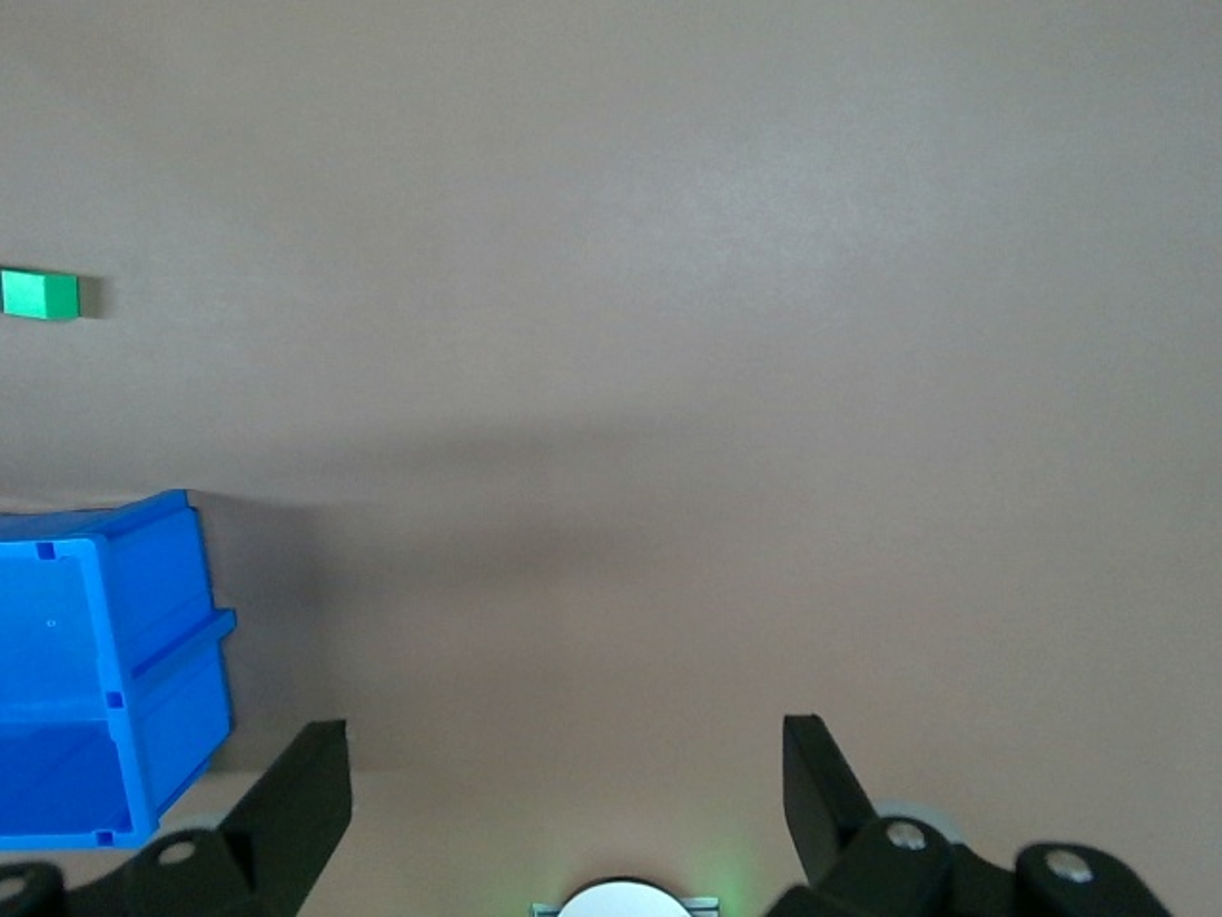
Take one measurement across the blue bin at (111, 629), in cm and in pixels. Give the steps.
True size ≈ 25.8 cm
Edge pixels: (117, 509), (117, 845)
Size in the image = 845 − 509 = 336 px
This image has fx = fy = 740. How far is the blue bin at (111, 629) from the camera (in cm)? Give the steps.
Depth = focal length × true size ÷ size in the image = 740 × 25.8 ÷ 336 = 56.8 cm
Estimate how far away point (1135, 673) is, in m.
0.646
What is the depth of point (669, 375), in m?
0.616
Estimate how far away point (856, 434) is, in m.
0.617
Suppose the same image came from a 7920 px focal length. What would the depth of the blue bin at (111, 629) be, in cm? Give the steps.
Depth = focal length × true size ÷ size in the image = 7920 × 25.8 ÷ 336 = 608.1 cm
